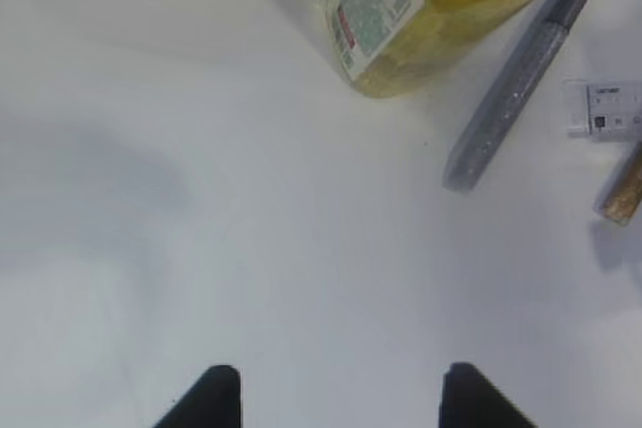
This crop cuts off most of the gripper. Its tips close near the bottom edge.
In the gripper frame, the vertical correction needed to align with the silver glue pen is 35mm up.
The lateral move that lines the hand up with the silver glue pen is 95mm right.
The forward distance from the fingertips along the approach axis to the silver glue pen is 236mm.
